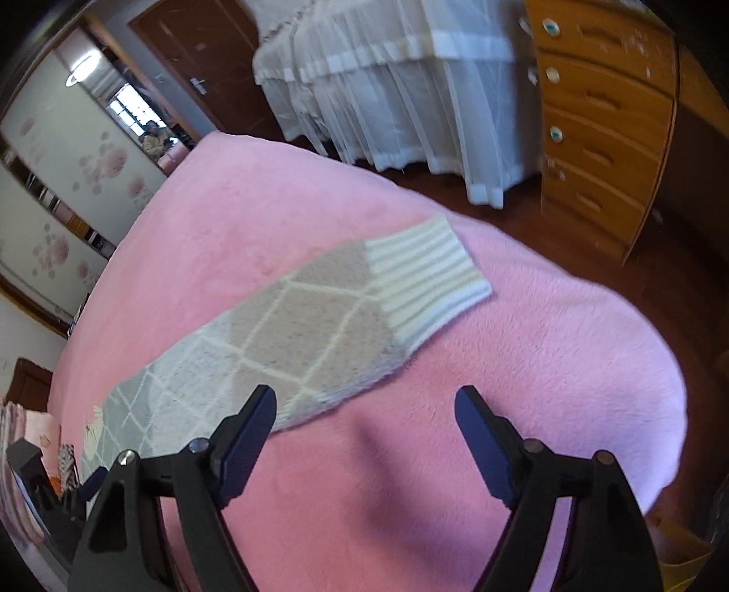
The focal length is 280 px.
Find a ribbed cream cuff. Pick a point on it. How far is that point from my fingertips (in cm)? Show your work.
Where the fingertips would meet: pixel (368, 390), depth: about 12.9 cm
Ribbed cream cuff: pixel (423, 281), depth: about 16.3 cm
Forward = object depth - fingertip depth = 16.3 - 12.9 = 3.4 cm
Right of the fingertips: about 3.3 cm
Down from the fingertips: about -5.5 cm
Distance = sqrt(forward^2 + right^2 + down^2) = sqrt(3.4^2 + 3.3^2 + (-5.5)^2) = 7.3 cm
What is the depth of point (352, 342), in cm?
16.4
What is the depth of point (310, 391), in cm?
16.3
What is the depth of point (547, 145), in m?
0.507
